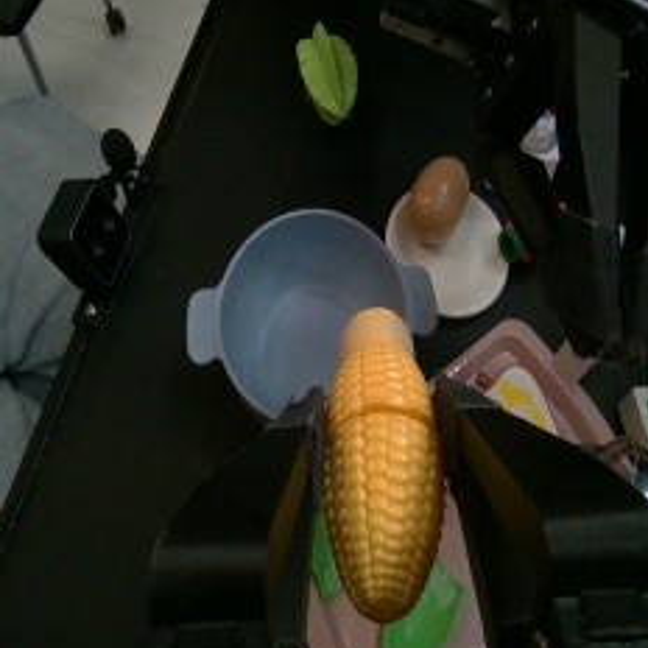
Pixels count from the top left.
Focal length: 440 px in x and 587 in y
distance camera the green leaf near (x=330, y=74)
Roughly is fine.
Answer: 39cm.
How much distance separates the camera from the white saucer near (x=470, y=269)? Roughly is fine.
Answer: About 35cm.
Not the length, the width: how wide is the green leaf near (x=330, y=74)? Roughly is fine.
Answer: 5cm wide.
nearer the camera? the yellow corn cob near (x=378, y=442) or the pink plate near (x=548, y=364)
Answer: I'd say the yellow corn cob.
